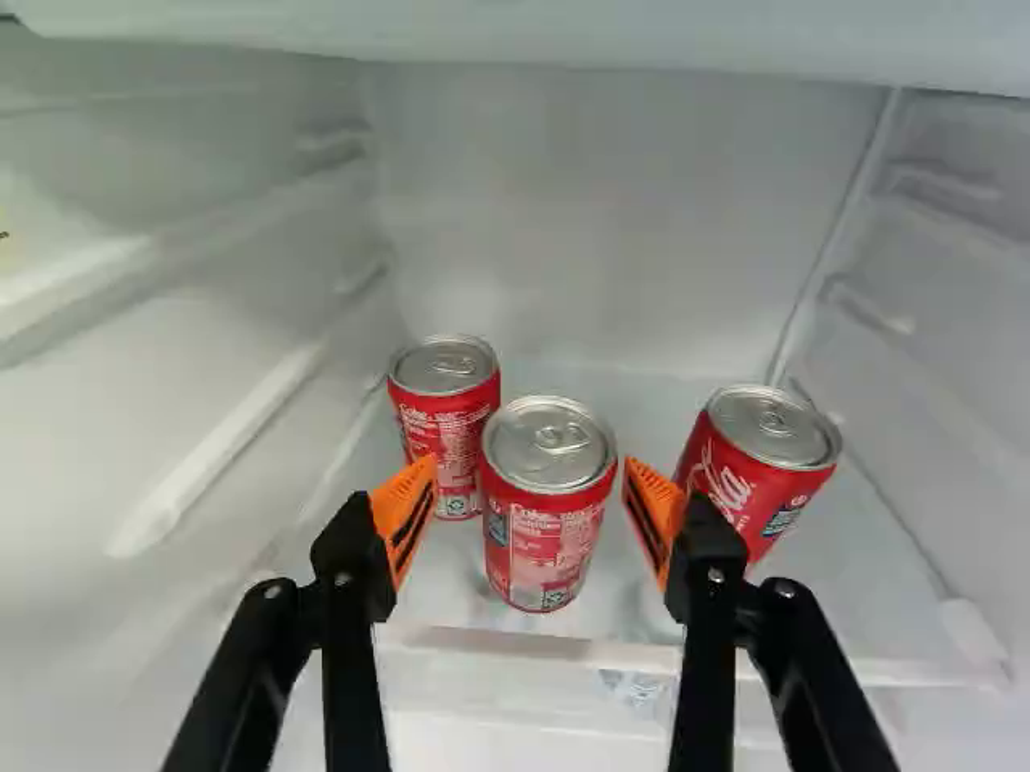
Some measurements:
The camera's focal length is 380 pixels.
[request] Judging by depth from the camera, is the fridge at x=673, y=201 farther or closer than the separate can at x=549, y=451?
[A] farther
[B] closer
[reply] A
[request] Is the separate can at x=549, y=451 thinner than 4 in in width?
[A] No
[B] Yes
[reply] B
[request] In the wrist camera image, does the separate can at x=549, y=451 need to be moved right or left to be at the red drink can at x=760, y=451?
[A] left
[B] right
[reply] B
[request] If you start at the red drink can at x=760, y=451 and move toward the fridge at x=673, y=201 in the picture, do you go down or up?
[A] down
[B] up
[reply] B
[request] Is the fridge at x=673, y=201 down or up from the separate can at x=549, y=451, going by the image?
[A] up
[B] down
[reply] A
[request] With the camera as the reference point, is the red drink can at x=760, y=451 farther or closer than the fridge at x=673, y=201?
[A] farther
[B] closer
[reply] B
